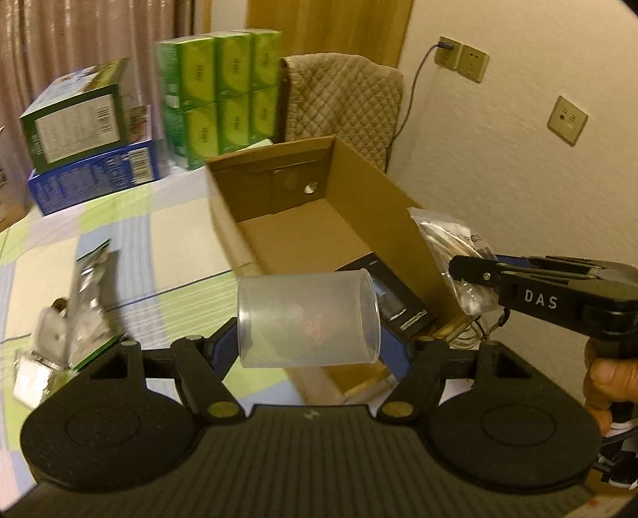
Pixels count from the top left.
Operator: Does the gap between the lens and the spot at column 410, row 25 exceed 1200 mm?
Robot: no
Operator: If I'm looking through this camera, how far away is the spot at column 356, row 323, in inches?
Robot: 5.5 in
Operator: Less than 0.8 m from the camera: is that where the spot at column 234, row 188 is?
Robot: yes
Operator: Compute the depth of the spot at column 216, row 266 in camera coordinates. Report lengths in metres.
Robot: 0.415 m
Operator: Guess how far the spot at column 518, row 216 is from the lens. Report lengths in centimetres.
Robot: 63.6 cm
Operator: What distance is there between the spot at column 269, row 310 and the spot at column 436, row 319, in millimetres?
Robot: 272 mm
